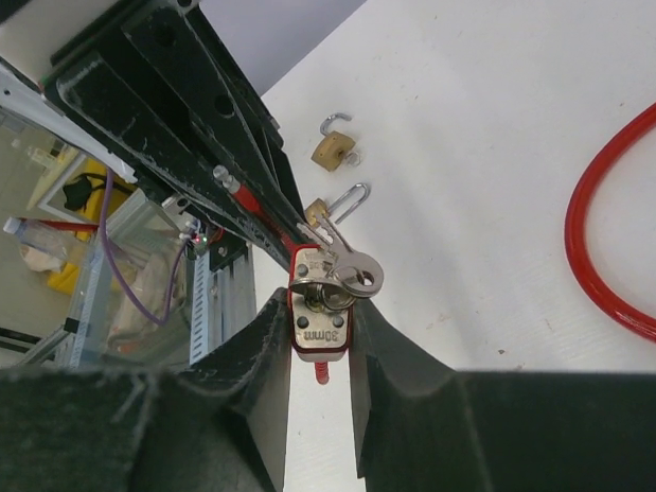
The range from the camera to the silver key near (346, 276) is 118 millimeters.
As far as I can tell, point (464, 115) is 411 millimeters from the camera.
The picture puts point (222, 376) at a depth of 70 millimeters.
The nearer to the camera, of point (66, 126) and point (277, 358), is point (277, 358).
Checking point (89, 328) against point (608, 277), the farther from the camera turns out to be point (89, 328).
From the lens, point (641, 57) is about 320 millimeters away.
